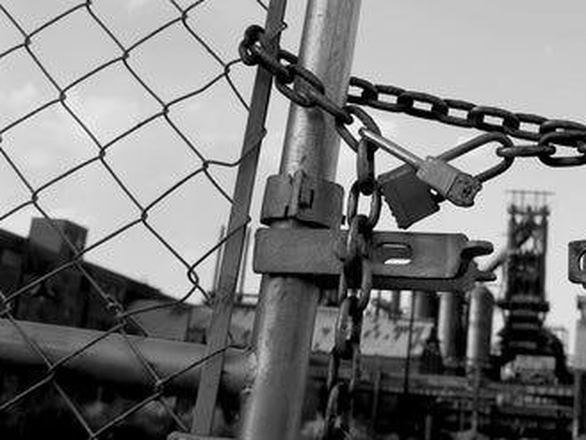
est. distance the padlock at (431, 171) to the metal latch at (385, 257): 71 mm
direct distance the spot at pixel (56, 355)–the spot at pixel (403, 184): 314 mm
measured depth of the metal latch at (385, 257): 961 mm
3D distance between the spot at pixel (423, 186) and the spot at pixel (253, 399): 204 mm
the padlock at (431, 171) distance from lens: 962 mm
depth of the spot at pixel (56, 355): 1037 mm
